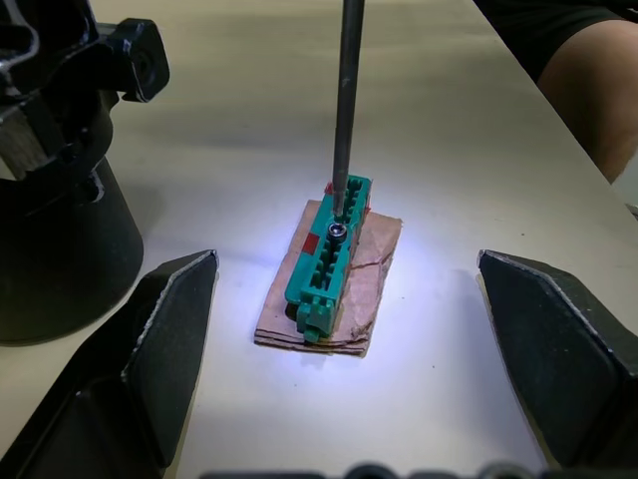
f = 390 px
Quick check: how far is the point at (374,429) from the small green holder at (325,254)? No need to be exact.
40 mm

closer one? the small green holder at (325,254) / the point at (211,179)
the small green holder at (325,254)

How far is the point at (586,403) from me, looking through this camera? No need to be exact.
62 mm

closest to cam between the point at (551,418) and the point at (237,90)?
the point at (551,418)

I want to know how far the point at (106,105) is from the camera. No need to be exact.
78 mm

